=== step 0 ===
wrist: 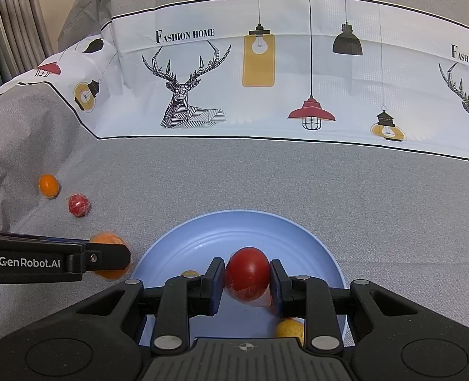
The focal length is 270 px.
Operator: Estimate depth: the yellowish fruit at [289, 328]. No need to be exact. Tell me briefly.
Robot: I'd say 187 mm.
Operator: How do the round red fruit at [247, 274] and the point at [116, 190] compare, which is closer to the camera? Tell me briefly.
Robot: The round red fruit at [247, 274] is nearer the lens.
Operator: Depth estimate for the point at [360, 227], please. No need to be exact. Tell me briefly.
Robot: Somewhere near 277 mm.
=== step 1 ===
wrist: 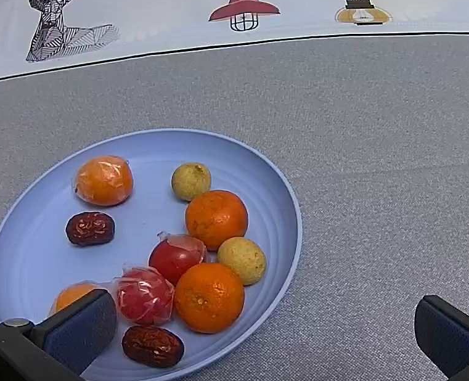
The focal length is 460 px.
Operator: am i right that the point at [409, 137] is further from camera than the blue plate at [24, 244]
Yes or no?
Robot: Yes.
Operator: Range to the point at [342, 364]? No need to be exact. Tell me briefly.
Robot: The depth is 220 mm.
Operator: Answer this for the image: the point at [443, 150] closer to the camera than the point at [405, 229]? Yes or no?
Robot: No.
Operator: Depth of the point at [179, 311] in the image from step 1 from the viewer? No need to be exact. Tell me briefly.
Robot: About 234 mm.
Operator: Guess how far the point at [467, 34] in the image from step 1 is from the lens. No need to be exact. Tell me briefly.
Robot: Roughly 453 mm.
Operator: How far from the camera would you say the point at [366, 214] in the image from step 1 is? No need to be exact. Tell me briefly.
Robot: Looks like 290 mm.
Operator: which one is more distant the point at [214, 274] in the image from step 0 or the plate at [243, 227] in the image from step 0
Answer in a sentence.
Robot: The plate at [243, 227] in the image from step 0 is farther.
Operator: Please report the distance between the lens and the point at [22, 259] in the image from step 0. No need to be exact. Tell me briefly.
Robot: Depth: 89 mm.
